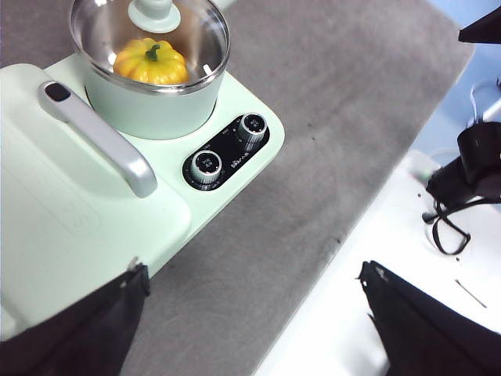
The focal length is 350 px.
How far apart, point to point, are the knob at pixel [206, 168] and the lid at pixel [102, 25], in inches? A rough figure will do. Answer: 7 inches
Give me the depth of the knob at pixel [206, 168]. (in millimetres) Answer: 391 millimetres
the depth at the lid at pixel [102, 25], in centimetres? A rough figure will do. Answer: 36 centimetres
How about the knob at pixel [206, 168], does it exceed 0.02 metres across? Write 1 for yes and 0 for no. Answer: 1
